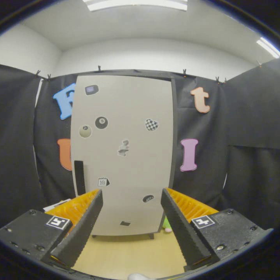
Any idea how far the pale cabinet door located at column 124, row 109 is from pixel column 140, row 125? Answer: ~0.083 meters
Estimate depth: pixel column 140, row 125. Answer: Around 0.433 meters.
What is the depth value of pixel column 168, row 65? Answer: Estimated at 1.092 meters.
